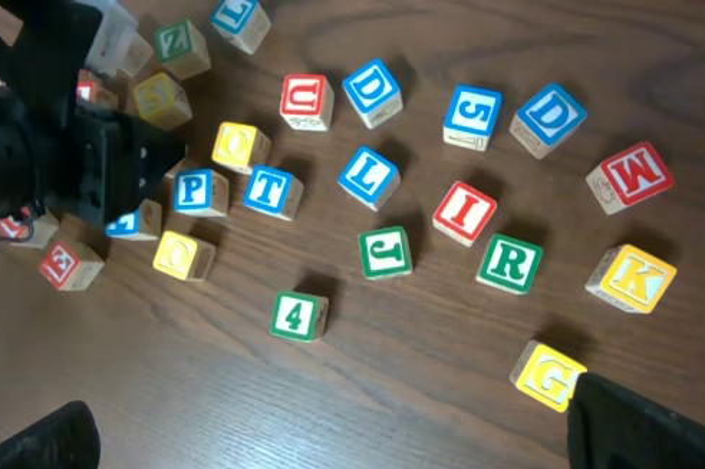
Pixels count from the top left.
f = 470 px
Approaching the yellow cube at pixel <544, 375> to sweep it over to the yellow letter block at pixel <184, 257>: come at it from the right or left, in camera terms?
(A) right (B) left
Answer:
A
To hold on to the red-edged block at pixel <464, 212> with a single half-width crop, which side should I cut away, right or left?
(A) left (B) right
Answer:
A
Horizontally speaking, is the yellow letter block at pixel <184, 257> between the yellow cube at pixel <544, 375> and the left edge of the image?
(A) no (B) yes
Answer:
B
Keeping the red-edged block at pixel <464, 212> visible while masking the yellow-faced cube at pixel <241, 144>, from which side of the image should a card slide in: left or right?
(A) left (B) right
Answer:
A
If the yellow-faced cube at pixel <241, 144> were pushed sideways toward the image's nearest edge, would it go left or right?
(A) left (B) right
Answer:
A
